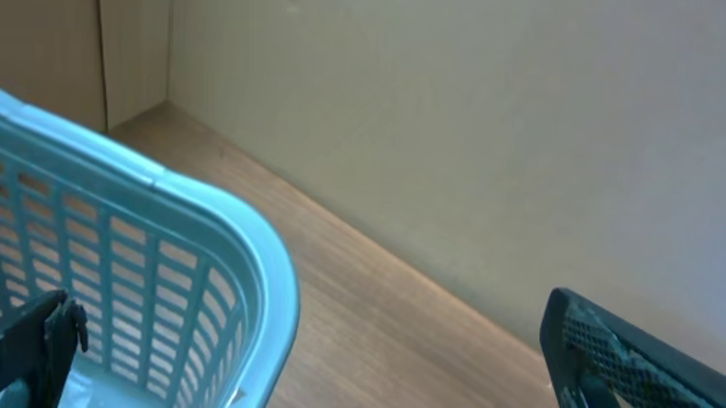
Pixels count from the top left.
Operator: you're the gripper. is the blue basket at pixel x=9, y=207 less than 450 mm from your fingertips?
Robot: yes
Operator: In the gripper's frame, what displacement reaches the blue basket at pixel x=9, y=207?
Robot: left 206 mm, then down 102 mm, then forward 196 mm
